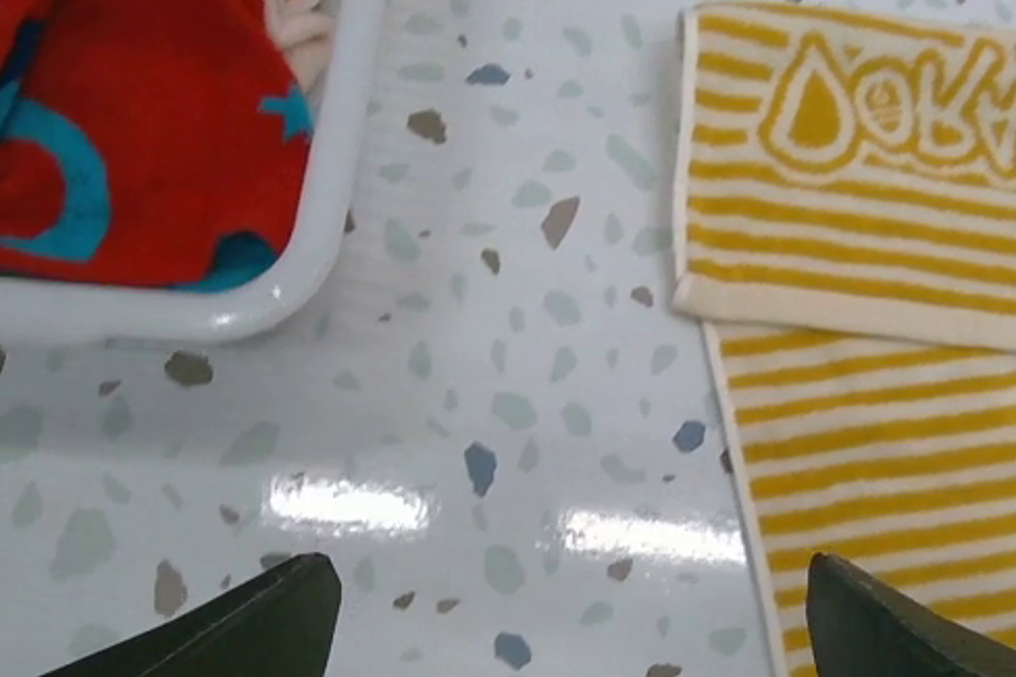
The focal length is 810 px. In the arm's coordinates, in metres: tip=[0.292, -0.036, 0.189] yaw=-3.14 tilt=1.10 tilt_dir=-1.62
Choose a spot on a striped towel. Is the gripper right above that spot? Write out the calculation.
Striped towel: at (971, 253)
Spot straight below the gripper: (535, 616)
Offset right in the image ≈ 0.197 m
Offset up in the image ≈ 0.166 m
Image right, in the arm's axes = (cos(yaw), sin(yaw)) = (cos(-3.14), sin(-3.14)) = (-1.000, -0.002)
Image up, in the arm's axes = (-sin(yaw), cos(yaw)) = (0.002, -1.000)
Move = offset right × image right + offset up × image up = 0.197 × (-1.000, -0.002) + 0.166 × (0.002, -1.000) = (-0.197, -0.166) m
Goal = tip + move = (0.292, -0.036) + (-0.197, -0.166) = (0.095, -0.202) m
Length of the move = √((-0.197)² + (-0.166)²) = 0.258 m
Lined up (within 0.02 m)? 0.258 ≥ 0.02, so no
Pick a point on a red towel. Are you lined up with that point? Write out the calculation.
Red towel: at (130, 148)
Spot straight below the gripper: (535, 616)
Offset right in the image ≈ -0.157 m
Offset up in the image ≈ 0.165 m
Image right, in the arm's axes = (cos(yaw), sin(yaw)) = (cos(-3.14), sin(-3.14)) = (-1.000, -0.002)
Image up, in the arm's axes = (-sin(yaw), cos(yaw)) = (0.002, -1.000)
Move = offset right × image right + offset up × image up = -0.157 × (-1.000, -0.002) + 0.165 × (0.002, -1.000) = (0.157, -0.165) m
Goal = tip + move = (0.292, -0.036) + (0.157, -0.165) = (0.449, -0.201) m
Length of the move = √(0.157² + (-0.165)²) = 0.228 m
Lined up (within 0.02 m)? 0.228 ≥ 0.02, so no
